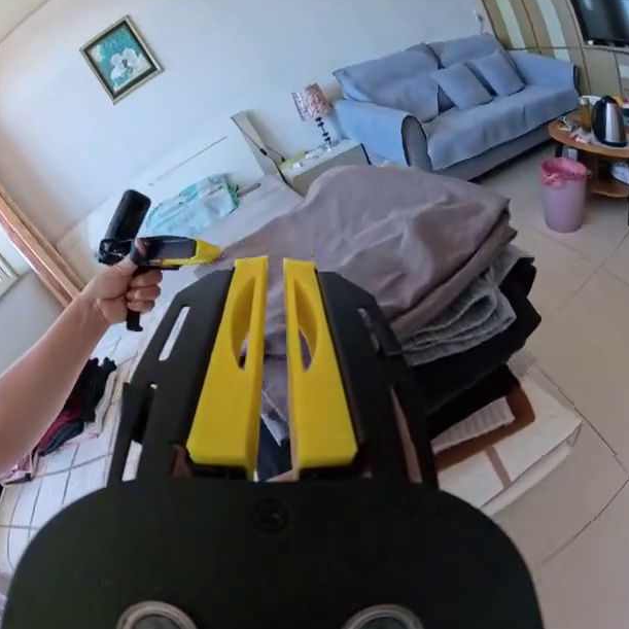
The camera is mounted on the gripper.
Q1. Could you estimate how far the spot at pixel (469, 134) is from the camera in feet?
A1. About 4.4 feet.

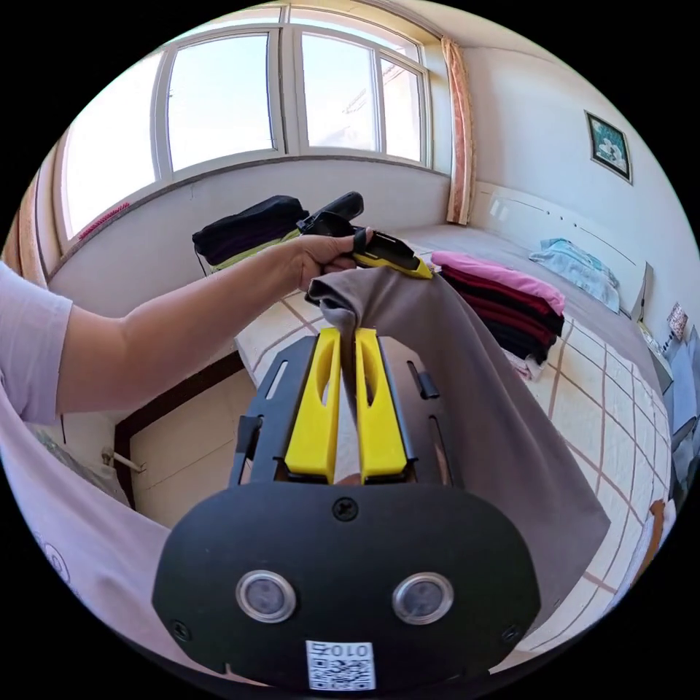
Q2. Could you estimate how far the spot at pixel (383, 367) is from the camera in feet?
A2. About 0.3 feet.

